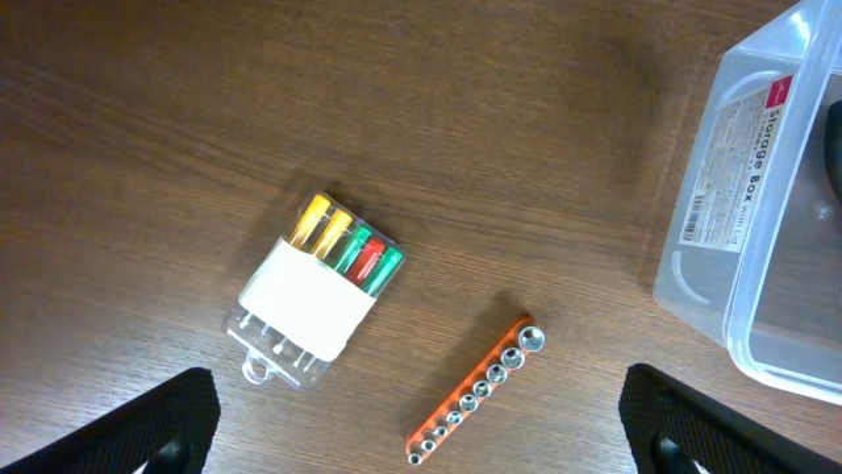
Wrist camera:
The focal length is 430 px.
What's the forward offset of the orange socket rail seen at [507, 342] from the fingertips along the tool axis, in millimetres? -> 141 millimetres
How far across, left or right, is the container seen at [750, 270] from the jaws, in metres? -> right 0.134 metres
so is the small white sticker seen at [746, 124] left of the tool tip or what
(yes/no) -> no
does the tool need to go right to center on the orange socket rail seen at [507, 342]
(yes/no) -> yes
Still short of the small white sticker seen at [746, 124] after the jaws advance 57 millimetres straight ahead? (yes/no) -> yes
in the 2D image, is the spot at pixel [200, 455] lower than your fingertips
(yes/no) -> yes
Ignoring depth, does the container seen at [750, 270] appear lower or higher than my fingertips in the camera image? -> higher
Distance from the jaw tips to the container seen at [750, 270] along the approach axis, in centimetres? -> 7.9 centimetres
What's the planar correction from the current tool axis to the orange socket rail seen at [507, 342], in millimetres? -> right 53 millimetres, then down 105 millimetres
